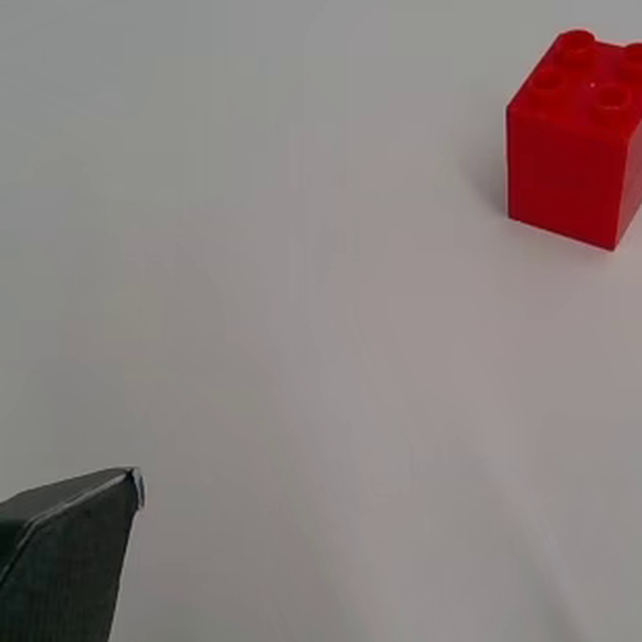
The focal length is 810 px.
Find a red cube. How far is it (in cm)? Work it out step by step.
Pixel: (587, 118)
Opposite edges: (564, 233), (603, 45)
Size in pixels = sqrt((603 - 564)^2 + (233 - 45)^2) = 192 px
Actual size: about 4.6 cm
Distance = focal length * actual size / size in pixels = 810 * 4.6 / 192 = 19.4 cm
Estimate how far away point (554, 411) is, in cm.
18.3
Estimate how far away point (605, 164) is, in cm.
19.1
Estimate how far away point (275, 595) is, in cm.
16.6
